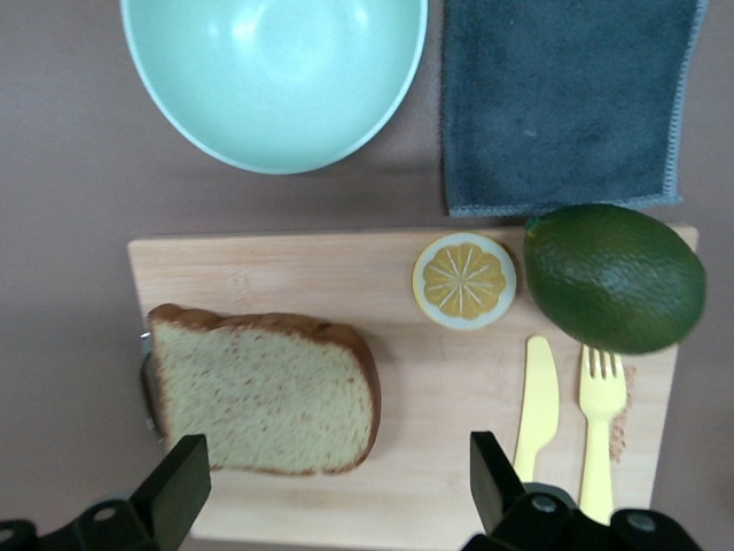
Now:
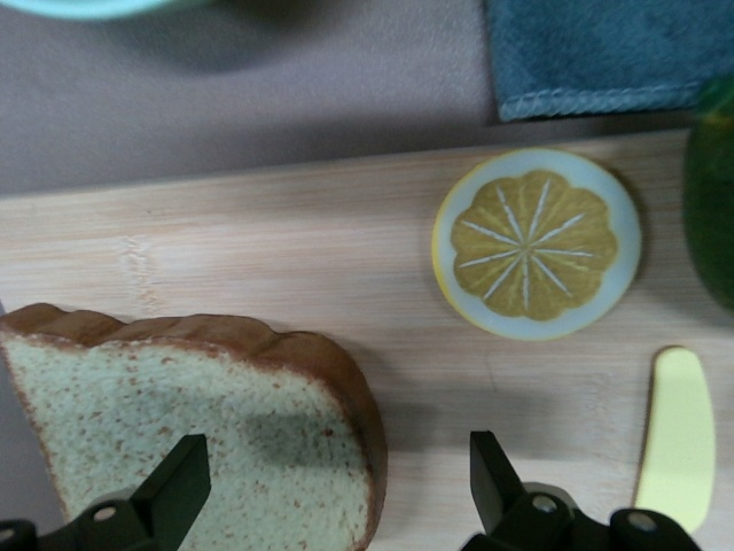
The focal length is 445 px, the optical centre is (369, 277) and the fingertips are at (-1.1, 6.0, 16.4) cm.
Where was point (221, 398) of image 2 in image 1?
[289, 361]
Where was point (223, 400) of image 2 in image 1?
[290, 361]
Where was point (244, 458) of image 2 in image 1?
[298, 398]
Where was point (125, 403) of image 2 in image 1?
[227, 365]
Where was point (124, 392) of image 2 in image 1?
[227, 357]
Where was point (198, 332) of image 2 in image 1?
[279, 321]
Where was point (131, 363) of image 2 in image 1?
[235, 339]
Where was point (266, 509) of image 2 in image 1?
[307, 432]
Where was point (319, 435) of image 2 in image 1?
[345, 382]
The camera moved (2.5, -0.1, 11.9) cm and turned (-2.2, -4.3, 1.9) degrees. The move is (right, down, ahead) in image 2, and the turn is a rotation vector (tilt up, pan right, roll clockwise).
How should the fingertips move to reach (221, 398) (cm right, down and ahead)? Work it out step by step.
In image 1: (289, 361)
Lens distortion: small
Without the rotation = (289, 361) rotated by (2.2, 4.3, -1.9) degrees = (326, 345)
Shift in x = 326 - 221 = 105 px
Pixels from centre = 326 - 369 = -43 px
Depth = (focal length · move right - pixels from centre · move ahead) / shift = (445 · 2.5 - (-43) · 11.9) / 105 = (1112.5 - (-511.7)) / 105 = 1624.2 / 105 = 15.5 cm
Right of the camera = (x - centre x) · depth / focal length = (221 - 369) · 15.5 / 445 = -5.2 cm
Down from the camera = (y - centre y) · depth / focal length = (398 - 277) · 15.5 / 445 = 4.2 cm
Offset = (right, down, depth) - fingertips = (-5.2, 4.2, 15.5) - (-1.1, 6.0, 16.4) = (-4.1, -1.8, -0.9) cm
Would the fingertips close on that exact spot? no
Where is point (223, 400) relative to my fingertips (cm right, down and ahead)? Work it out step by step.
In image 1: (290, 361)
Lens distortion: small
Without the rotation = (290, 361) rotated by (2.2, 4.3, -1.9) degrees = (327, 345)
Shift in x = 327 - 223 = 104 px
Pixels from centre = 327 - 369 = -42 px
Depth = (focal length · move right - pixels from centre · move ahead) / shift = (445 · 2.5 - (-42) · 11.9) / 104 = (1112.5 - (-499.8)) / 104 = 1612.3 / 104 = 15.5 cm
Right of the camera = (x - centre x) · depth / focal length = (223 - 369) · 15.5 / 445 = -5.1 cm
Down from the camera = (y - centre y) · depth / focal length = (400 - 277) · 15.5 / 445 = 4.3 cm
Offset = (right, down, depth) - fingertips = (-5.1, 4.3, 15.5) - (-1.1, 6.0, 16.4) = (-4.0, -1.7, -0.9) cm
Would the fingertips close on that exact spot? no
